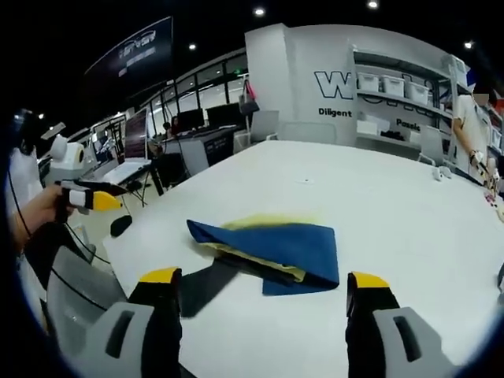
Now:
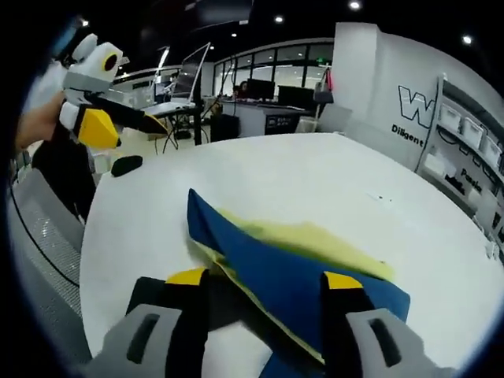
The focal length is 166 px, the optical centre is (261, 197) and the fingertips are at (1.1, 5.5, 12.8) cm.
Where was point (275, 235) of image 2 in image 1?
[242, 224]
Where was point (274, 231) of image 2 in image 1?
[240, 222]
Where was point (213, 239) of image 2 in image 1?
[213, 238]
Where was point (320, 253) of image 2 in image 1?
[269, 223]
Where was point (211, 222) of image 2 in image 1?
[208, 230]
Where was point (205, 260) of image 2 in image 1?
[209, 251]
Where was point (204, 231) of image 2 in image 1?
[205, 236]
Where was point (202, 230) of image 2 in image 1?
[204, 236]
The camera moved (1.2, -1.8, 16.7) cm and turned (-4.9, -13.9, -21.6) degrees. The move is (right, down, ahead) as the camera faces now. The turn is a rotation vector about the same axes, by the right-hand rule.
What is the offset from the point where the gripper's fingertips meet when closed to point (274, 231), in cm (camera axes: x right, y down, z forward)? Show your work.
In image 1: (240, 222)
Lens distortion: small
With the camera's turn undone = (240, 222) rotated by (4.9, 13.9, 21.6) degrees = (275, 206)
Shift in y = 206 - 231 = -25 px
Pixels from centre = 206 - 197 = 9 px
Depth = (focal length · move down - pixels from centre · move ahead) / shift = (166 · (-1.8) - 9 · 16.7) / (-25) = (-298.8 - 150.3) / (-25) = -449.1 / (-25) = 18.0 cm
Right of the camera = (x - centre x) · depth / focal length = (274 - 261) · 18.0 / 166 = 1.4 cm
Down from the camera = (y - centre y) · depth / focal length = (231 - 197) · 18.0 / 166 = 3.7 cm
From the fingertips = (right, down, depth) - fingertips = (1.4, 3.7, 18.0) - (1.1, 5.5, 12.8) = (0.3, -1.8, 5.2) cm
Between the fingers? no
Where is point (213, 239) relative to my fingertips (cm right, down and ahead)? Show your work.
In image 1: (213, 238)
Lens distortion: too large to triangulate
Depth ≈ 15.2 cm
Right of the camera ≈ -4.7 cm
Down from the camera ≈ 4.1 cm
From the fingertips = (right, down, depth) - fingertips = (-4.7, 4.1, 15.2) - (1.1, 5.5, 12.8) = (-5.8, -1.4, 2.4) cm
Between the fingers? no
